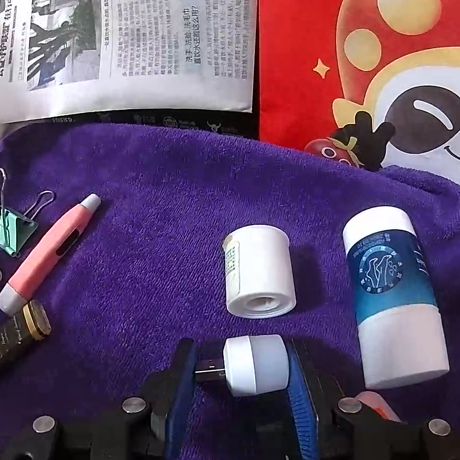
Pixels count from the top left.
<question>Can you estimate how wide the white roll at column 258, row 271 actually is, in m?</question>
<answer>0.027</answer>
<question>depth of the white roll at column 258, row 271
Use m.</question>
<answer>0.117</answer>
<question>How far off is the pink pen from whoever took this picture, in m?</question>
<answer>0.132</answer>
